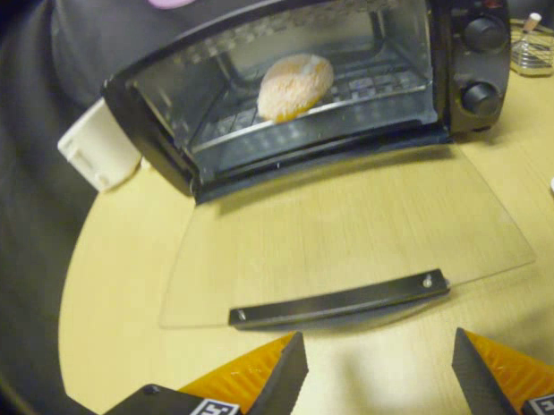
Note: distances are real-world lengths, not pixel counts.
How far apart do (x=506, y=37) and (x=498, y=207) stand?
0.173m

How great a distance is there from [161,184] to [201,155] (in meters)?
0.158

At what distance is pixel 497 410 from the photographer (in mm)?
50

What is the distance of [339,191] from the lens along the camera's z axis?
0.898 ft

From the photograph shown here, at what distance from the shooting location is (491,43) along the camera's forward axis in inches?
5.78

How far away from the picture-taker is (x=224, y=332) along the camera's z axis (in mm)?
232

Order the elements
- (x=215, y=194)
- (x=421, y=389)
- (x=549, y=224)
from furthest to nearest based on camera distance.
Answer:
(x=215, y=194), (x=549, y=224), (x=421, y=389)

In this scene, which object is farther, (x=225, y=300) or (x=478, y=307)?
(x=225, y=300)

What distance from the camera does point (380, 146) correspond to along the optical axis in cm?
25.9

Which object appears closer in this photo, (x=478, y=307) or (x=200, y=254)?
(x=478, y=307)

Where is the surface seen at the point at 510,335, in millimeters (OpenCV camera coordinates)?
(148, 101, 131)

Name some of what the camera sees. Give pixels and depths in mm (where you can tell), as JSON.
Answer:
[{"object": "black toaster oven", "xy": [312, 85], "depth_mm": 247}, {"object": "round wooden table", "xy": [392, 402], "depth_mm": 142}, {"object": "small wire holder", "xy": [532, 51]}]

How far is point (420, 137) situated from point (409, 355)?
0.219m

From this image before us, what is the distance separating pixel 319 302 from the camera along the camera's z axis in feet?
0.566

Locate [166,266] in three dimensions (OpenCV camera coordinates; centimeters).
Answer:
(-13.1, 7.0, 31.3)

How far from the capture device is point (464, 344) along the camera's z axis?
10.1 centimetres

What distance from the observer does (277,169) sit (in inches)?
11.55

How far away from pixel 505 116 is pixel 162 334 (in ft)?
1.550
